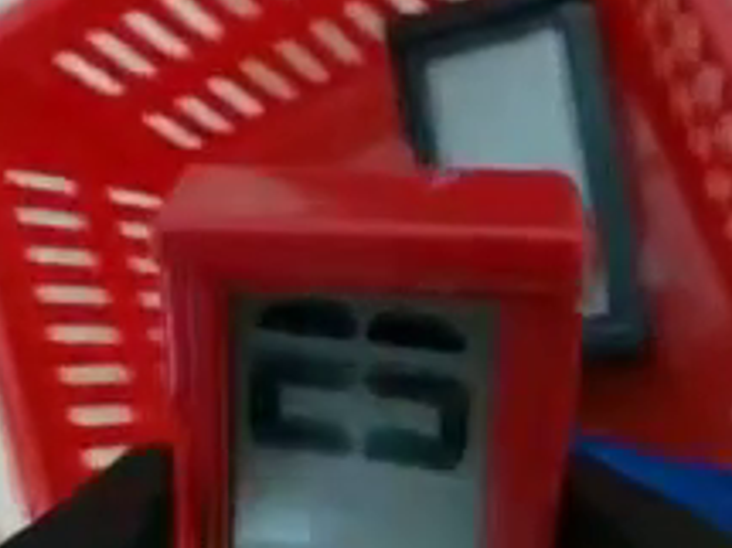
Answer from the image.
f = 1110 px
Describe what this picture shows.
A blurry close-up shows a red-framed object with dark shapes on its grey panel, held over a red slotted basket containing a dark-framed item and something blue.
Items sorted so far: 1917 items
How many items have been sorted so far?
So far, 1917 items have been sorted.
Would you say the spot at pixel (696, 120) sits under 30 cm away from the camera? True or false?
True
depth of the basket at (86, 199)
19.0 cm
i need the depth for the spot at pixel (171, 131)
20.5 cm
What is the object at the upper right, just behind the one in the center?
A dark-framed rectangle with a pale panel
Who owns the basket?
The photo can't show who owns the basket.
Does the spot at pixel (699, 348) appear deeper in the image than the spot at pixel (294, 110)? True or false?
False
